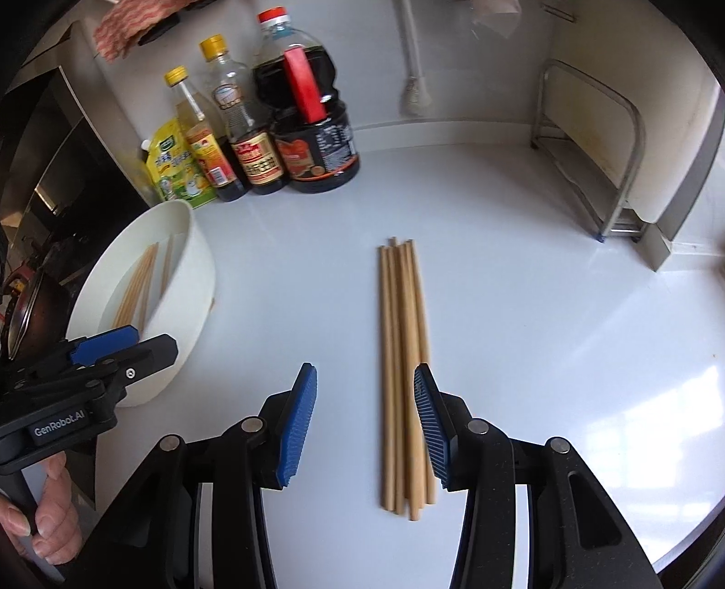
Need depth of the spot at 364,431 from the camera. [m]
~0.193 m
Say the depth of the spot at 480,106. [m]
~0.325 m
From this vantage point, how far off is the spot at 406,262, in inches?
~10.4 in
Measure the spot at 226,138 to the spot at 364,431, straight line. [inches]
~16.3 in
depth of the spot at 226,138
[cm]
~33.3 cm
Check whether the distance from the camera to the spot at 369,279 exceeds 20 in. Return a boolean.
false
